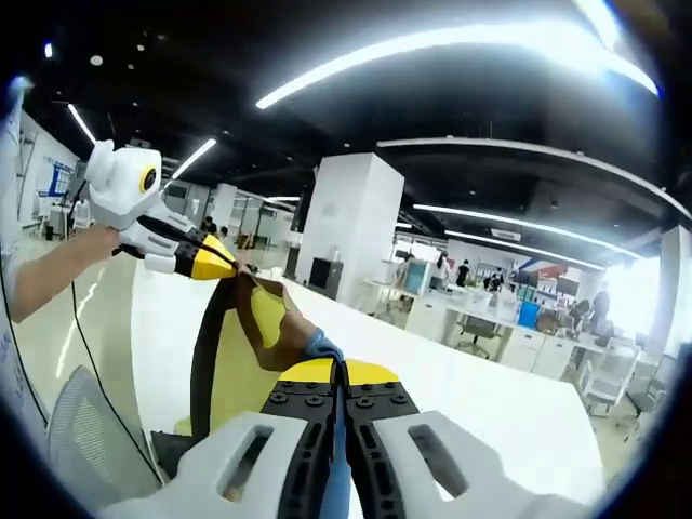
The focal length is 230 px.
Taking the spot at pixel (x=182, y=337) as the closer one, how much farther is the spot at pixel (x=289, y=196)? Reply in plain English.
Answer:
It's 4.78 meters farther away.
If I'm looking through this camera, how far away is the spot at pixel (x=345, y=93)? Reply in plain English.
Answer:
Roughly 2.17 meters.
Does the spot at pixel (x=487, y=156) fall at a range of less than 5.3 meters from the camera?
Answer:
Yes
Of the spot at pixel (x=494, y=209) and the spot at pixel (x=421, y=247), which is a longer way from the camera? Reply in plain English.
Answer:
Probably the spot at pixel (x=421, y=247).
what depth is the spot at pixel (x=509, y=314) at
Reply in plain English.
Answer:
The depth is 1.87 meters.
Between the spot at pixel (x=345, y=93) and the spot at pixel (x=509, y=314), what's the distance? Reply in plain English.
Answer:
About 3.07 meters, straight-line.
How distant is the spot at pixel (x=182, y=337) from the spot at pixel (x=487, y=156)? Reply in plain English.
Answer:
The distance is about 3.61 meters.
